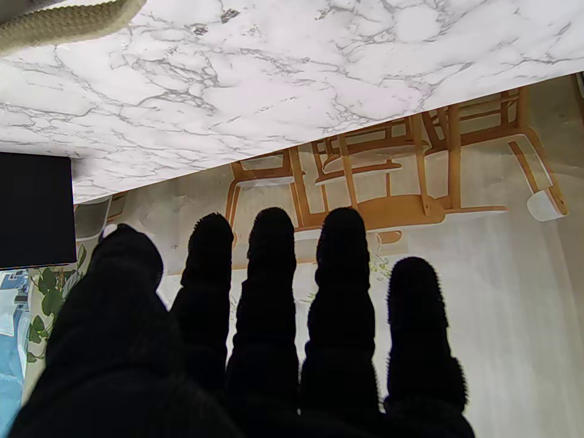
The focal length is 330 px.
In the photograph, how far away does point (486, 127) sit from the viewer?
2.008 ft

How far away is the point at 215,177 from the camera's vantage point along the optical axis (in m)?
0.723

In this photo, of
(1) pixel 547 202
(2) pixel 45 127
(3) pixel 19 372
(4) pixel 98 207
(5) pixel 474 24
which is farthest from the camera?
(3) pixel 19 372

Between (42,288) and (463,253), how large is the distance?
3.557ft

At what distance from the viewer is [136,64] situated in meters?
0.257

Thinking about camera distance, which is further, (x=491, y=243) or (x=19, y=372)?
(x=19, y=372)

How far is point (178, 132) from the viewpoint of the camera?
402 mm

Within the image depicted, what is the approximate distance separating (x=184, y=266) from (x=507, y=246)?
1.941 feet

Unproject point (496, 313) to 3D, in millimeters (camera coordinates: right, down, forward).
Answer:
(324, 152, 557)

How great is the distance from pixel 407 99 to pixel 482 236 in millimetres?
314

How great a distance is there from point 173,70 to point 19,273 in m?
1.814

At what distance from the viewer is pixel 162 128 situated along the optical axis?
1.246ft

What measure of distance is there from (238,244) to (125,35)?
1.618 feet

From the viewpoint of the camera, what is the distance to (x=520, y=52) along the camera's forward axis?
1.060 ft

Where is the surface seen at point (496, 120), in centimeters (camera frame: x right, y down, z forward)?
(34.6, -16.7, 61.0)

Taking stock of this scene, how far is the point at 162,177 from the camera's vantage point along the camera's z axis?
1.935ft

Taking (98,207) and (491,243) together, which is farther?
(98,207)

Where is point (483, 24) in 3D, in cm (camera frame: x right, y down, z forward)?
(14.5, -14.8, 27.3)

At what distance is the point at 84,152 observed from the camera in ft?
1.391

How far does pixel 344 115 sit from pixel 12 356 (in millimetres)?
1947

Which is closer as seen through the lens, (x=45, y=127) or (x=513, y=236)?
(x=45, y=127)

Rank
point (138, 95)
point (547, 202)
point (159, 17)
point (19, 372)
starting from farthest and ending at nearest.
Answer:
point (19, 372), point (547, 202), point (138, 95), point (159, 17)

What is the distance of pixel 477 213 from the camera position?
595 millimetres
